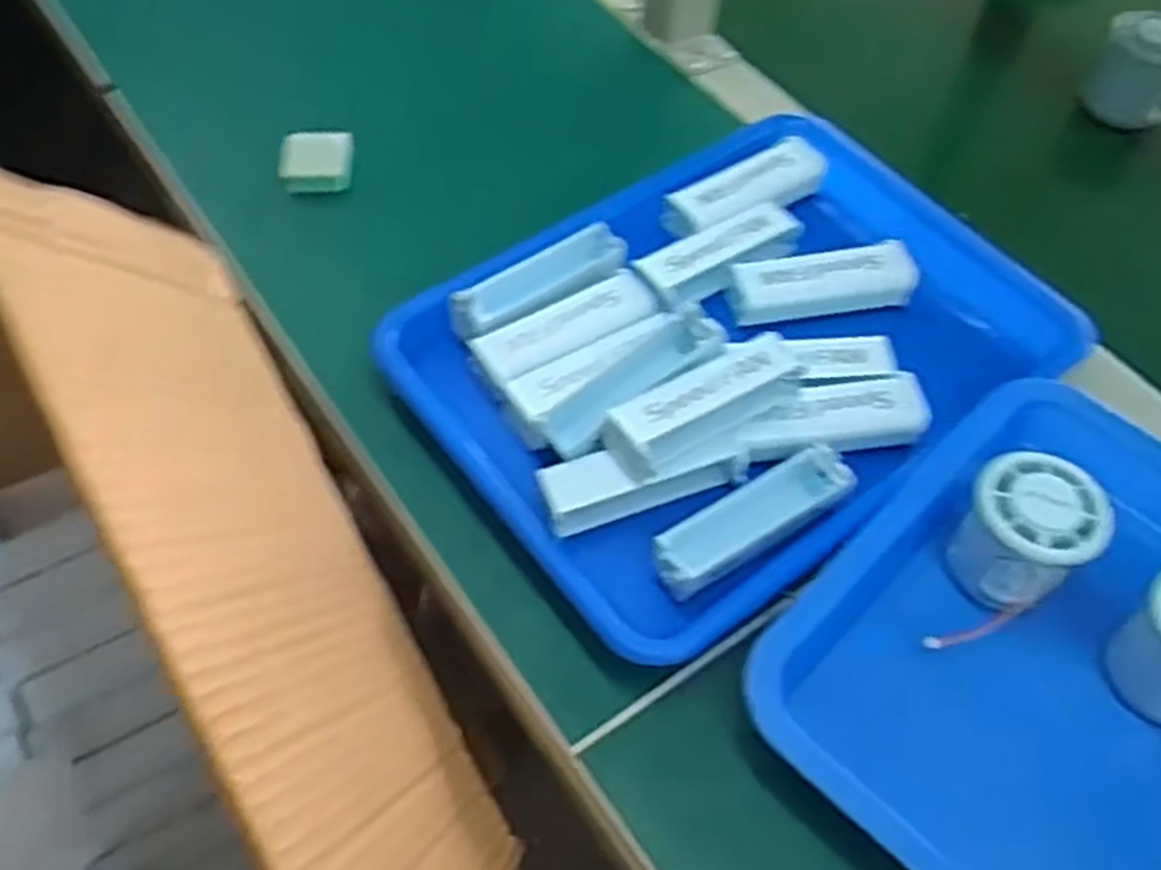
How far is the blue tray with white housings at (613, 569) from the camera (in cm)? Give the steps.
Opposite edges: (507, 530), (932, 201)
Actual size ≈ 29.6 cm
Apparent size = √((932 − 507)² + (530 − 201)²) = 537 px
Focal length ≈ 1030 px
Distance = focal length × actual size / apparent size = 1030 × 29.6 / 537 = 56.8 cm
